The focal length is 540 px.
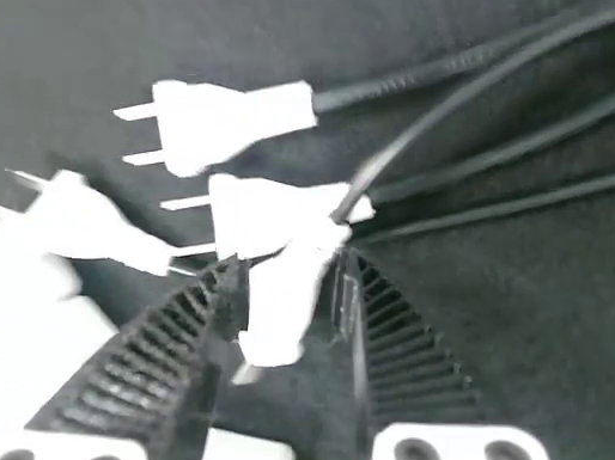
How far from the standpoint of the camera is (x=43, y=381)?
156mm

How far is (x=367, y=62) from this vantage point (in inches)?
5.26

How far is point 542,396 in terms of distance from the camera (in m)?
0.138

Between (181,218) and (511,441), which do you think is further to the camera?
(181,218)

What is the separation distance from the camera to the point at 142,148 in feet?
0.508

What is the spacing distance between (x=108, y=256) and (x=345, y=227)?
71mm

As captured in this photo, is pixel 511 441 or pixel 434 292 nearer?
pixel 511 441

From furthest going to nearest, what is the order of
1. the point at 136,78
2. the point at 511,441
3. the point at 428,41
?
the point at 136,78 > the point at 428,41 > the point at 511,441

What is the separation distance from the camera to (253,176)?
5.81 inches

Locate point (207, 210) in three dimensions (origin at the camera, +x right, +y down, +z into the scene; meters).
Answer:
(-0.028, -0.005, 0.153)

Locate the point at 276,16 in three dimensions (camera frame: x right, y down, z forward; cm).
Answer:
(-0.8, -5.5, 13.7)

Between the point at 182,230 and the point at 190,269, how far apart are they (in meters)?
0.012

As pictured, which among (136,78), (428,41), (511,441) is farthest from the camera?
(136,78)

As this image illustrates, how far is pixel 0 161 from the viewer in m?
0.169

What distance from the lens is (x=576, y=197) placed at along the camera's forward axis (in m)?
0.127

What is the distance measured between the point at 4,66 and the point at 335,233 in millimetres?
117

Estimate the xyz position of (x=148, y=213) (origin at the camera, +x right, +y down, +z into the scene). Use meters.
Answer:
(-0.047, -0.005, 0.158)

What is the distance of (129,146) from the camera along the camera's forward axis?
15.6cm

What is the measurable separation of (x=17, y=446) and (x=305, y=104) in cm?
9.4

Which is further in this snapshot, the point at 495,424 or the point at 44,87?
the point at 44,87

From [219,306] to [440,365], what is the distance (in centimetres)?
4.6

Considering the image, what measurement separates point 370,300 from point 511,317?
1.75 inches

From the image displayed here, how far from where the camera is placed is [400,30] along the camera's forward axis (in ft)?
0.428
